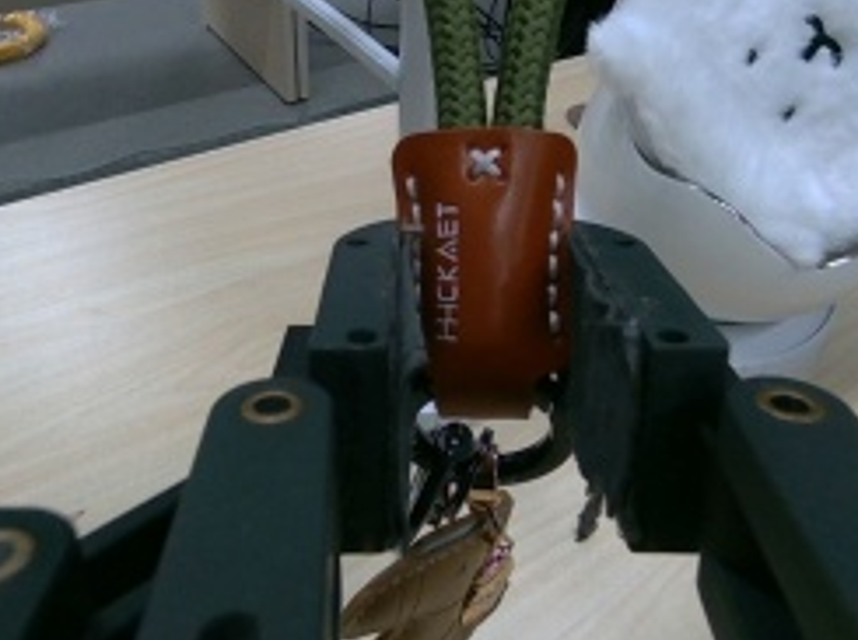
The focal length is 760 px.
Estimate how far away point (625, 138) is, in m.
0.293
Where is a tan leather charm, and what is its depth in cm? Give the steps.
Position in the image: (481, 180)
Opposite edges: (482, 131), (501, 414)
Span in pixels = √((501 − 482)² + (414 − 131)²) = 284 px
Physical span ≈ 3.7 cm
Distance = focal length × physical span ÷ span in pixels = 760 × 3.7 ÷ 284 = 9.9 cm
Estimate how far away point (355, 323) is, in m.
0.079
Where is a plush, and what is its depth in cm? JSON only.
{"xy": [772, 43], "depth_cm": 28.7}
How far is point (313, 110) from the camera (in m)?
1.805
